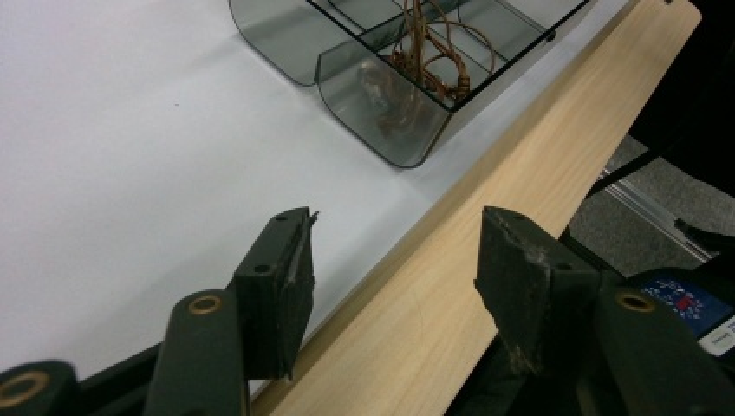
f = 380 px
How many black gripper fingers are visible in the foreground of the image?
Two fingers

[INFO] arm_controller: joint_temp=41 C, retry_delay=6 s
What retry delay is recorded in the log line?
The recorded retry delay is 6 s.

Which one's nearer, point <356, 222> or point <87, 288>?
Point <87, 288>.

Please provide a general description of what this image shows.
The image shows a robotic gripper above a white surface with a light wooden edge, near a transparent grey container with brown, cord-like material in it.

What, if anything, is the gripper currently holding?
The gripper is not holding anything.

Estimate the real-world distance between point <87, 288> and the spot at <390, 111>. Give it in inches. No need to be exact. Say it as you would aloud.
Five inches.

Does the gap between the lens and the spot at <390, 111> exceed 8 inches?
No.

